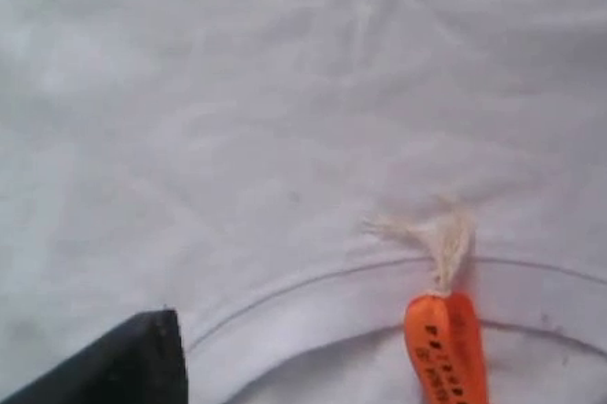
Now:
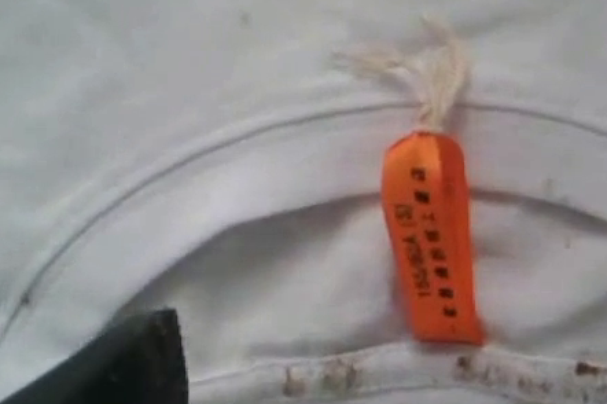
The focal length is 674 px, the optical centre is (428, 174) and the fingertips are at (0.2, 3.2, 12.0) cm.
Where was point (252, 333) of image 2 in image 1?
out of view
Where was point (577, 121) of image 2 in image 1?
[566, 269]
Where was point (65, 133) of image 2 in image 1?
[168, 283]
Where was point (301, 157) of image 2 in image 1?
[346, 299]
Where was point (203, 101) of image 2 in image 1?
[268, 258]
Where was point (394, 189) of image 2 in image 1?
[414, 337]
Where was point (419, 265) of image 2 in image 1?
[439, 387]
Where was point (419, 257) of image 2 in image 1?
[439, 381]
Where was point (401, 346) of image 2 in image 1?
out of view
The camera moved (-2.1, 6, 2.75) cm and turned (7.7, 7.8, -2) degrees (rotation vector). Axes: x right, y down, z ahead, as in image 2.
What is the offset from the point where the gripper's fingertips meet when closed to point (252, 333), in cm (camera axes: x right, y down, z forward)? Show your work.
Same point in image 1: out of view, so can't triangulate
Depth ≈ 15.1 cm
Right of the camera = (x - centre x) × depth / focal length = (252 - 428) × 15.1 / 674 = -3.9 cm
Down from the camera = (y - centre y) × depth / focal length = (333 - 174) × 15.1 / 674 = 3.6 cm
From the fingertips = (right, down, depth) - fingertips = (-3.9, 3.6, 15.1) - (0.2, 3.2, 12.0) = (-4.1, 0.4, 3.1) cm
Would the fingertips close on that exact spot? no
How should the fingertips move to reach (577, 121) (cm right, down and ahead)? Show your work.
Same point in image 1: (566, 269)
Lens distortion: small
Without the rotation = (566, 269) rotated by (-7.7, -7.8, 2) degrees = (470, 364)
Shift in y = 364 - 121 = 243 px
Pixels from centre = 364 - 174 = 190 px
Depth = (focal length × move down - pixels from centre × move ahead) / shift = (674 × 6 - 190 × 2.75) / 243 = (4044 - 522.5) / 243 = 3521.5 / 243 = 14.5 cm
Right of the camera = (x - centre x) × depth / focal length = (577 - 428) × 14.5 / 674 = 3.2 cm
Down from the camera = (y - centre y) × depth / focal length = (121 - 174) × 14.5 / 674 = -1.1 cm
From the fingertips = (right, down, depth) - fingertips = (3.2, -1.1, 14.5) - (0.2, 3.2, 12.0) = (3.0, -4.3, 2.5) cm
Would the fingertips close on that exact spot? no
